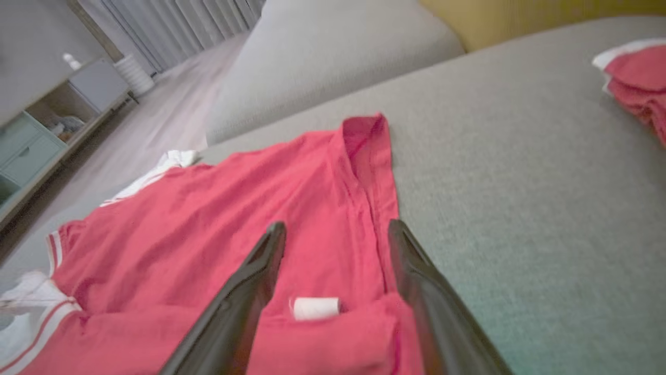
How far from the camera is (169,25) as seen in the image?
2.896 metres

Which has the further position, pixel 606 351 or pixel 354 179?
pixel 354 179

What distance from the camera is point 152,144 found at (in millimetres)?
1610

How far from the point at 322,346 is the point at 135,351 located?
0.134 metres

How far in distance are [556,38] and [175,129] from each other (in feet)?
6.172

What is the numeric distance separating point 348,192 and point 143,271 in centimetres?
18.3

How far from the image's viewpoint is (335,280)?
15.4 cm

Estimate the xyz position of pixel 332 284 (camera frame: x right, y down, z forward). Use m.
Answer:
(-0.001, 0.045, 0.154)

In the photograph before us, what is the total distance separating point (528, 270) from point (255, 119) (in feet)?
1.624

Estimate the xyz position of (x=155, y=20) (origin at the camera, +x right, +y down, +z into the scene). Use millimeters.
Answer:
(-2062, -2177, 2843)

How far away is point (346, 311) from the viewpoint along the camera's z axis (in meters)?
0.140

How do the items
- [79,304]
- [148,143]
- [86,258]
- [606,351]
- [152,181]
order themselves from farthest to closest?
[148,143], [152,181], [86,258], [79,304], [606,351]

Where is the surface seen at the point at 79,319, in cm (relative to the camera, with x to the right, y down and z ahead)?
(-19.9, 8.6, 19.1)

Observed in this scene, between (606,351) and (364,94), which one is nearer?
(606,351)

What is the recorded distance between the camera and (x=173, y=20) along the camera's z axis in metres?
2.865

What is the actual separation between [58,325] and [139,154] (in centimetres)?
176.9

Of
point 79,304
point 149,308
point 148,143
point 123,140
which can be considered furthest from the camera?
point 123,140

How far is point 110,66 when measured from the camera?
2.239m

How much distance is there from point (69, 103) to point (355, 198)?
9.670ft

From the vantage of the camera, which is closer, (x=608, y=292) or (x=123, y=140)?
(x=608, y=292)

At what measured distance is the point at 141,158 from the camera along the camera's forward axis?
1.521 metres

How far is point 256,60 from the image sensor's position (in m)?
0.632

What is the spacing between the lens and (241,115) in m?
0.509
